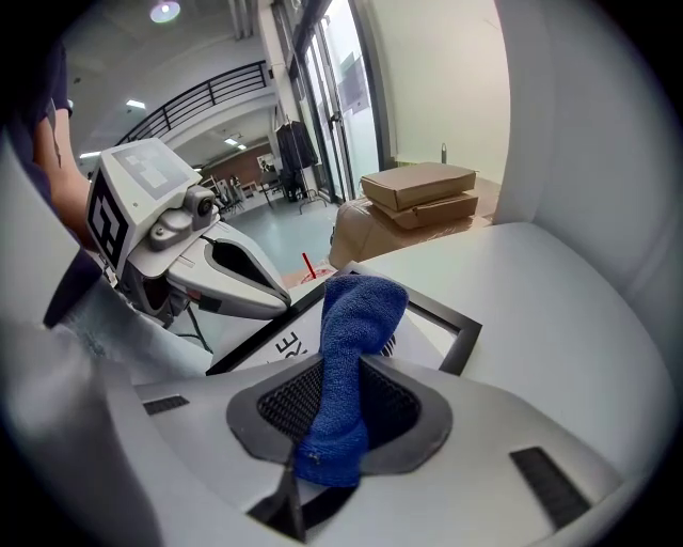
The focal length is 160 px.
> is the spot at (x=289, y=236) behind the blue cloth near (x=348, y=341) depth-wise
Yep
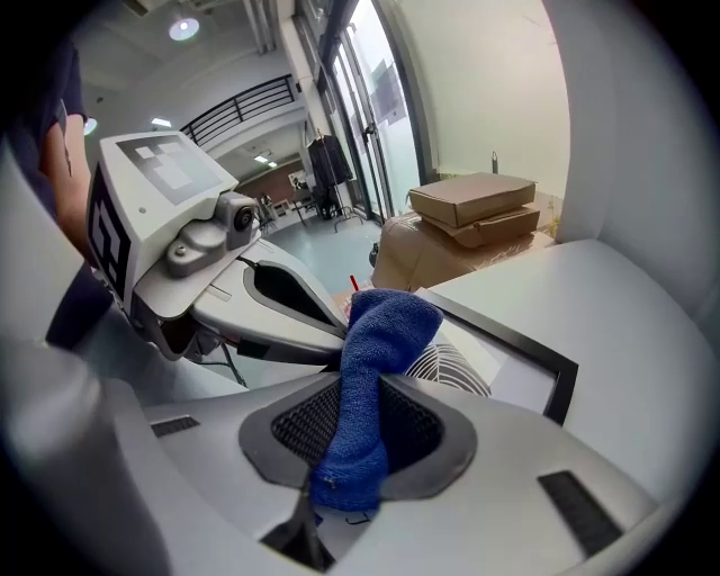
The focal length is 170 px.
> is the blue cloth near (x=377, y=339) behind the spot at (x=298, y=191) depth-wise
Nope
